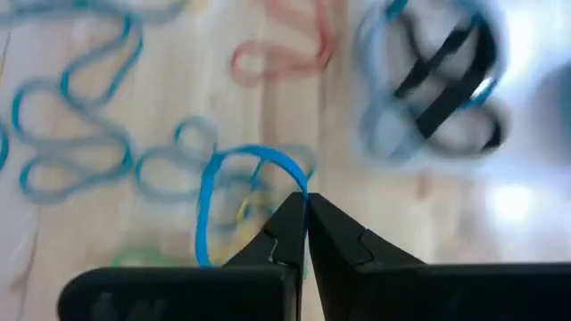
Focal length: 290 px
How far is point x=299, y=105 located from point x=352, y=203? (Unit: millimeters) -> 82 mm.
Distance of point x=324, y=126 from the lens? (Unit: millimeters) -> 217 mm.
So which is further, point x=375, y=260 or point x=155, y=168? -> Point x=155, y=168.
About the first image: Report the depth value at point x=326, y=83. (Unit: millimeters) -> 224 mm.
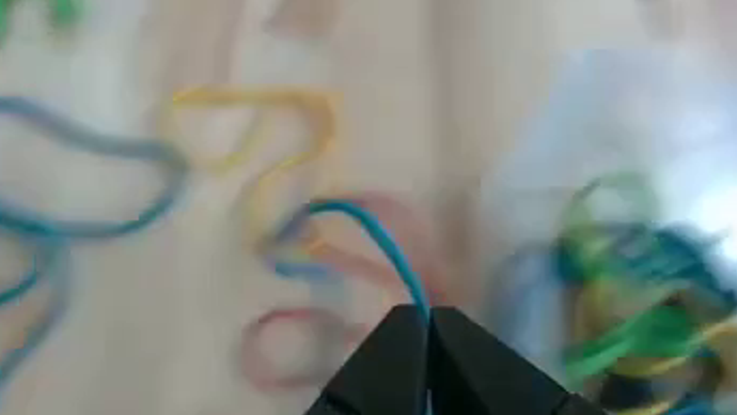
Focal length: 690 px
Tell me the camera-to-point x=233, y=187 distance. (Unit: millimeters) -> 273 mm.
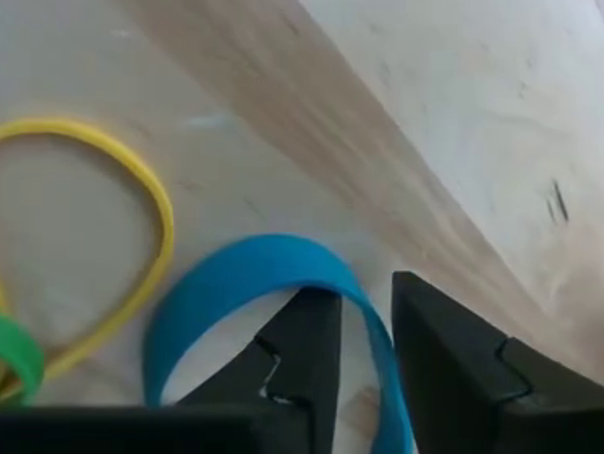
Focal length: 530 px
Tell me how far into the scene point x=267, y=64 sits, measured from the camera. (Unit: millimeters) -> 82 mm.
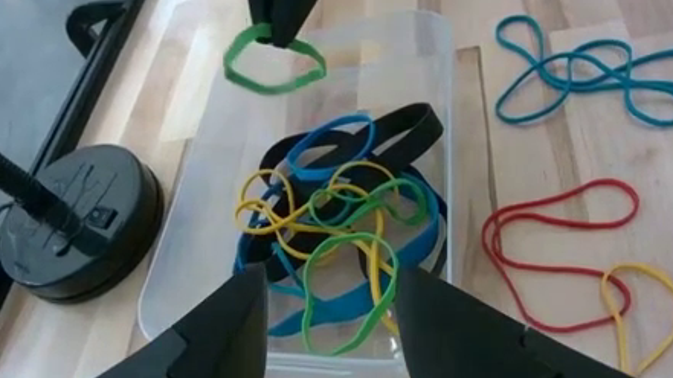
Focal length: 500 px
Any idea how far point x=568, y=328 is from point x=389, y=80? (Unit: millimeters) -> 207 mm.
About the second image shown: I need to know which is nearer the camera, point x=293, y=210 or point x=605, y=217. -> Point x=293, y=210.
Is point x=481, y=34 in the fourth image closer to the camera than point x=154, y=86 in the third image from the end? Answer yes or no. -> No.
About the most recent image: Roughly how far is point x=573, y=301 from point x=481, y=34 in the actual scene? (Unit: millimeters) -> 206 mm.
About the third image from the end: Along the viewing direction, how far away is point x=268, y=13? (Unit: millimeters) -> 318 mm.
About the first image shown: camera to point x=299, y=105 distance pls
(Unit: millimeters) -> 216 mm.
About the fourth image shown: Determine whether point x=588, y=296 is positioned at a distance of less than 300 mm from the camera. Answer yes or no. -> Yes.
